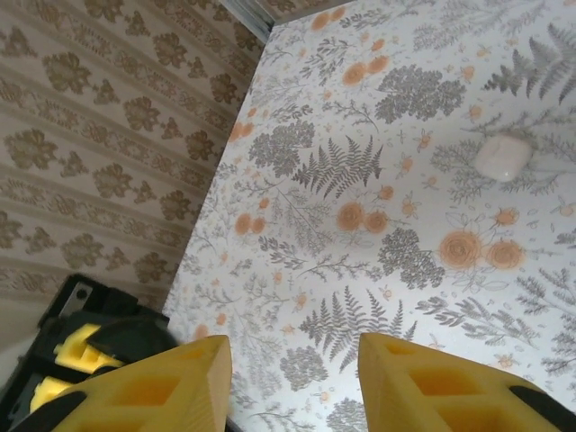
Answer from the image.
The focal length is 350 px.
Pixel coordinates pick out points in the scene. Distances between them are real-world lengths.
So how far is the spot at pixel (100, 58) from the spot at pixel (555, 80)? The actual distance between the spot at pixel (100, 58) and the spot at pixel (555, 80) is close to 67.6cm.
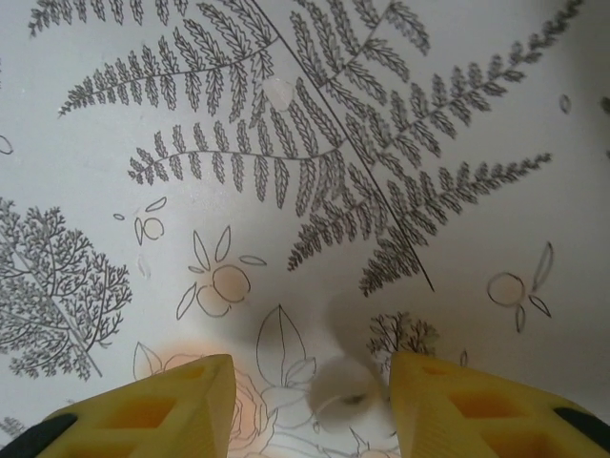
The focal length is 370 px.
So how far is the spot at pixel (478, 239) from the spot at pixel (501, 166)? The actual distance between the spot at pixel (478, 239) and the spot at pixel (501, 166) is close to 1.7cm.
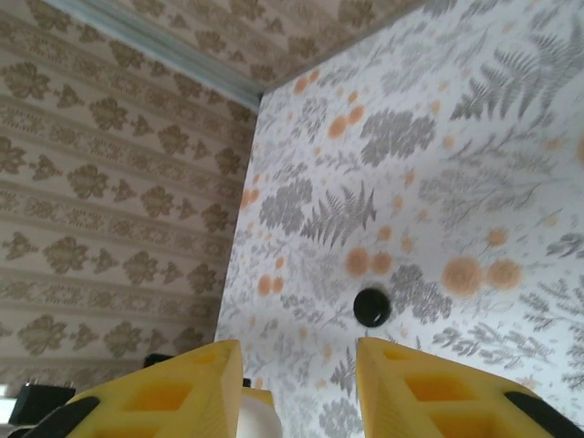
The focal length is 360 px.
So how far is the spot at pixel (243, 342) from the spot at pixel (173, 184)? The actual distance between the spot at pixel (243, 342) and the spot at pixel (173, 184) is close to 36.8cm.
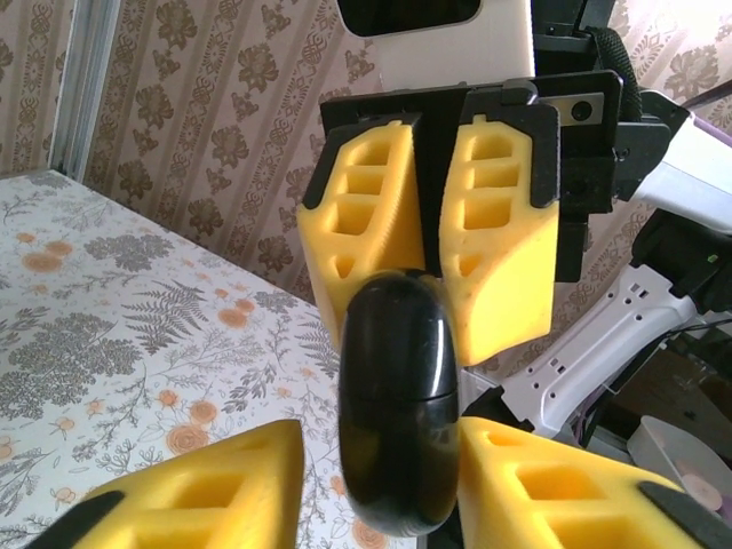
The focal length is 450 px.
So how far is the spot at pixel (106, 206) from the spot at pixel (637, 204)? The actual distance between the spot at pixel (106, 206) and the spot at pixel (637, 204) is close to 83.3cm.
